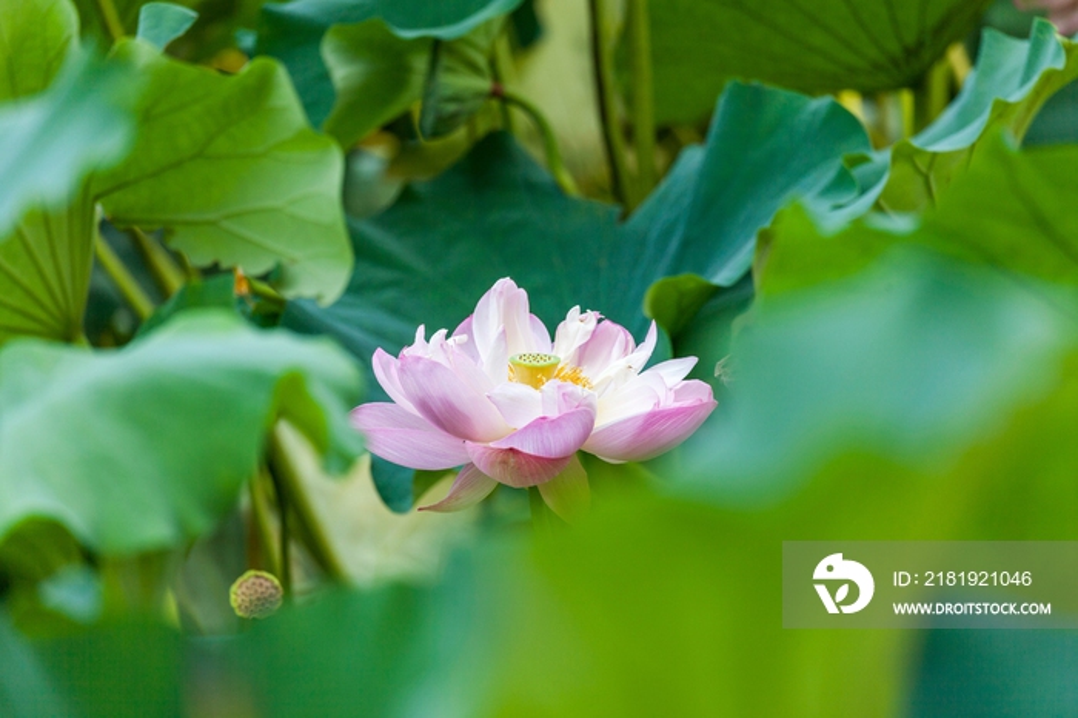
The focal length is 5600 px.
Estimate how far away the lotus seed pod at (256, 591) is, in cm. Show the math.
Edge pixels: (228, 593), (284, 593)
Actual size ≈ 3.6 cm
Size in the image = 284 − 228 = 56 px
Distance from the camera = focal length × actual size ÷ size in the image = 5600 × 3.6 ÷ 56 = 360.0 cm
